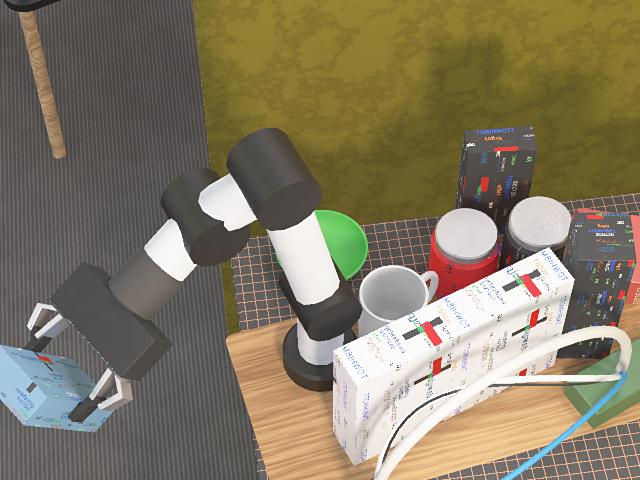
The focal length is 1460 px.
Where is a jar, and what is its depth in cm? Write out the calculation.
Pixel: (463, 250)
Opposite edges: (429, 262), (497, 230)
Apparent size = sqrt((497 - 429)^2 + (262 - 230)^2) = 75 px
True size ≈ 9.7 cm
Depth = focal length * true size / apparent size = 1460 * 9.7 / 75 = 188.8 cm
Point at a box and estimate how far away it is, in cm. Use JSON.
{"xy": [45, 390], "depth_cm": 155.5}
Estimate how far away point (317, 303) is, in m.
1.711
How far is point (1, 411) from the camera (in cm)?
272.8
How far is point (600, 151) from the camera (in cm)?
248.6
